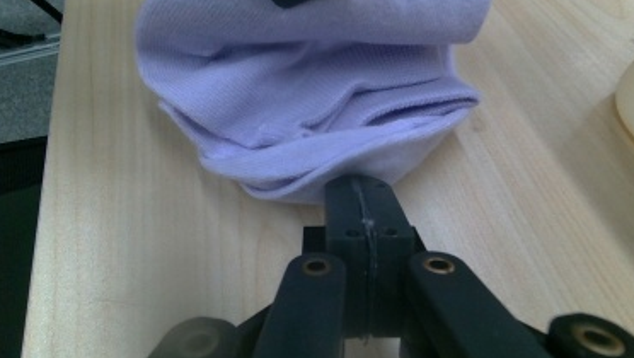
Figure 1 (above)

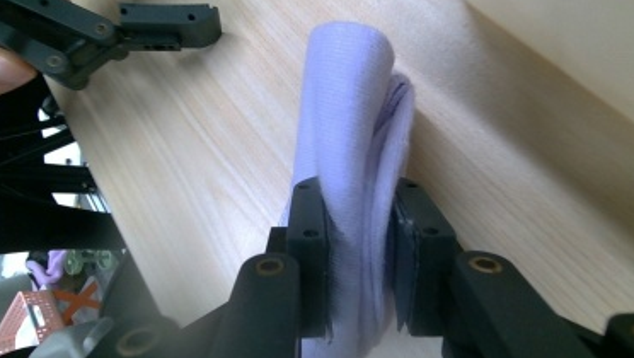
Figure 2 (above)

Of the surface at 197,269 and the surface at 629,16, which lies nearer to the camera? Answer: The surface at 629,16.
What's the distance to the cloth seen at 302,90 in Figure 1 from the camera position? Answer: Approximately 10.5 cm.
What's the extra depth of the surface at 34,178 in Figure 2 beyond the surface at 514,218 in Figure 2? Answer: Approximately 116.6 cm.
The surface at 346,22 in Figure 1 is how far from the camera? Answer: Approximately 9.2 cm.
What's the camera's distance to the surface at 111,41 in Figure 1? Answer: Approximately 16.5 cm.
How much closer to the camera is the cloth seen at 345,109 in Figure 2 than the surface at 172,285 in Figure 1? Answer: 2.1 cm.
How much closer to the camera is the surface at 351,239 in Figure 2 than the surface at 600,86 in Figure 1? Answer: 5.0 cm.
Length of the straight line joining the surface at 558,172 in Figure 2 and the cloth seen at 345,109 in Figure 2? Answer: Approximately 6.6 cm.
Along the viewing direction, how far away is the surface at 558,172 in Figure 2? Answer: Approximately 10.4 cm.
